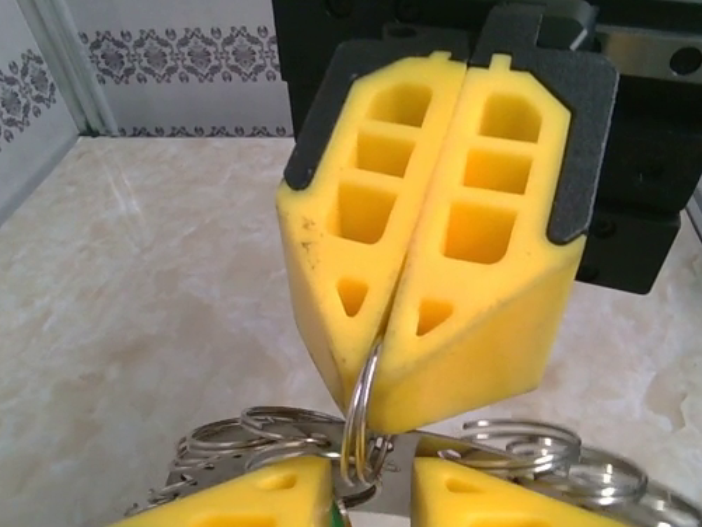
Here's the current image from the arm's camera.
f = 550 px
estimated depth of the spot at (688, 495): 32.4 cm
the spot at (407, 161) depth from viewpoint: 9.7 cm
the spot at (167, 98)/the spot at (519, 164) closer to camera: the spot at (519, 164)
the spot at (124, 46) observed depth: 72.6 cm
